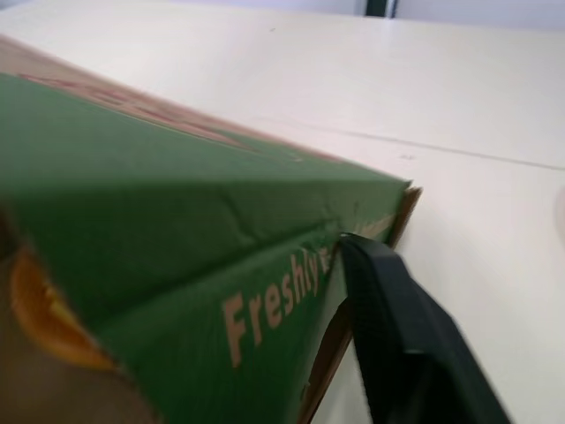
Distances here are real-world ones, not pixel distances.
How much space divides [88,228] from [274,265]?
0.036 m

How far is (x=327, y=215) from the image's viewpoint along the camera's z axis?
0.306 feet

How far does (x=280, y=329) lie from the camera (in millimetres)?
76

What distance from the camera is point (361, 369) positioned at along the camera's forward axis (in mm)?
76

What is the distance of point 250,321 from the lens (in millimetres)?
66

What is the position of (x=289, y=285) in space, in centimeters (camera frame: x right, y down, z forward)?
(0.1, 1.6, 7.7)

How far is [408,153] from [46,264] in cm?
29.6

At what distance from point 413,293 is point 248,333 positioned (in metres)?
0.034

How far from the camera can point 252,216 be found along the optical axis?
0.220ft

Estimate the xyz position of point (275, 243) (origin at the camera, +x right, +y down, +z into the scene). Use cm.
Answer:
(-0.2, 0.6, 7.3)

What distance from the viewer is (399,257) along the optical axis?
0.259 feet

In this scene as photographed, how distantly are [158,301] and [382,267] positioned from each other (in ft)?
0.151

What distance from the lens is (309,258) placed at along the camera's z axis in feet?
0.277

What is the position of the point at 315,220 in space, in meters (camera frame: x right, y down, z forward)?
(0.008, 0.002, 0.087)

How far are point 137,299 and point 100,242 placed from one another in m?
0.010

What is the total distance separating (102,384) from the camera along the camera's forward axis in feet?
0.256

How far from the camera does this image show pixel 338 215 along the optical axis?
10.0cm
